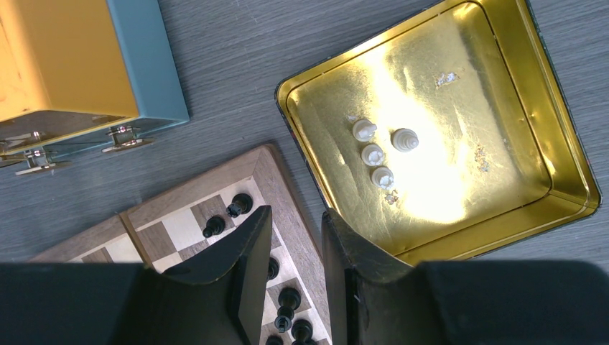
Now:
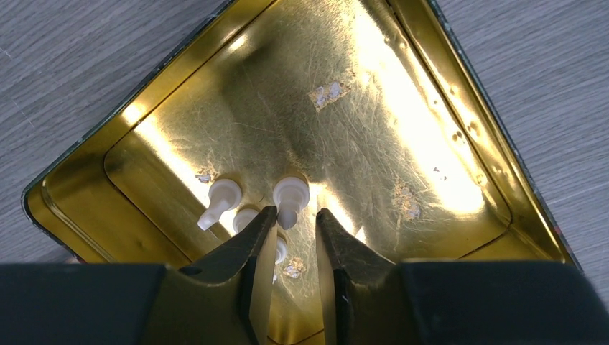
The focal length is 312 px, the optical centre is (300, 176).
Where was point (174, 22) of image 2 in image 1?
[363, 21]
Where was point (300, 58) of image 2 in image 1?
[434, 54]
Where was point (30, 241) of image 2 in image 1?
[209, 143]
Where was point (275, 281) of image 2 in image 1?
[375, 205]
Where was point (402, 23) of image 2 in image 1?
[499, 45]
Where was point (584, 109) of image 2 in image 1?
[606, 119]
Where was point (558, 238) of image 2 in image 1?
[588, 172]
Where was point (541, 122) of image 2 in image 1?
[577, 122]
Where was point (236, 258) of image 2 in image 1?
on the gripper
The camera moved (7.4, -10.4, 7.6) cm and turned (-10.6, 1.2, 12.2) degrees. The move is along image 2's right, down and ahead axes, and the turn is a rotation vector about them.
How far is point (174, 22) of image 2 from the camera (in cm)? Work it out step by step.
Same point in image 1: (363, 21)
Lens distortion: small
Corrected for the turn = (363, 21) rotated by (10.6, -1.2, -12.2) degrees = (319, -69)
Parallax in x = 319 - 174 = 145 px
Pixels from centre = 319 - 300 = 19 px
Depth = (focal length · move right - pixels from centre · move ahead) / parallax = (312 · 7.4 - 19 · 7.6) / 145 = (2308.8 - 144.4) / 145 = 2164.4 / 145 = 14.9 cm
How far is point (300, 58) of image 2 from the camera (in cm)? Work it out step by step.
Same point in image 1: (434, 54)
Lens distortion: small
Corrected for the turn = (434, 54) rotated by (10.6, -1.2, -12.2) degrees = (402, -46)
Parallax in y = -46 - 58 = -104 px
Pixels from centre = -46 - 176 = -222 px
Depth = (focal length · move down - pixels from centre · move ahead) / parallax = (312 · (-10.4) - (-222) · 7.6) / (-104) = (-3244.8 - (-1687.2)) / (-104) = -1557.6 / (-104) = 15.0 cm
